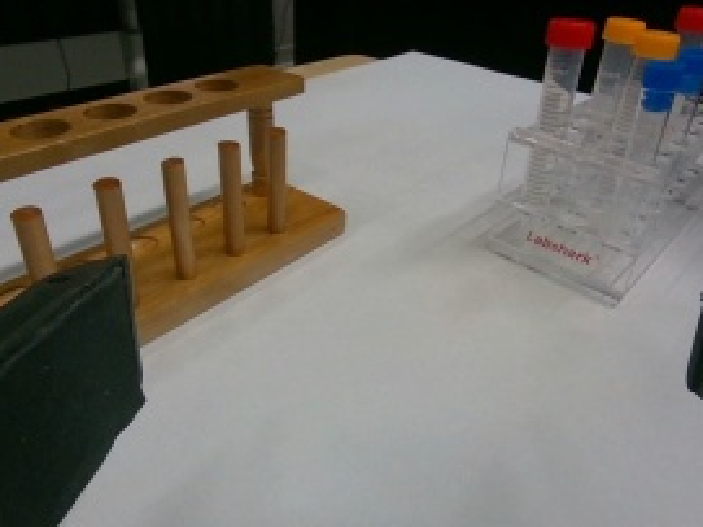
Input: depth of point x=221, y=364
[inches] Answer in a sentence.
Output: The estimated depth of point x=221, y=364 from the camera is 9.5 in.
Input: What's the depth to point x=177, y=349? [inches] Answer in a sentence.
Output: From where the picture was taken, point x=177, y=349 is about 9.8 in away.
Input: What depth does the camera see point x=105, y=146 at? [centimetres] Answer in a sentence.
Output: Point x=105, y=146 lies at roughly 23.2 cm from the camera.
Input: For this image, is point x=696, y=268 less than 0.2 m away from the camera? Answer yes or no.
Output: No.
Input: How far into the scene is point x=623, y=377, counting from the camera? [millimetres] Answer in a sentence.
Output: From where the picture was taken, point x=623, y=377 is about 245 mm away.
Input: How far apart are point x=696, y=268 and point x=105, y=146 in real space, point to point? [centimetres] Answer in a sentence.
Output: Taking depth into account, point x=696, y=268 and point x=105, y=146 are 32.0 cm apart.
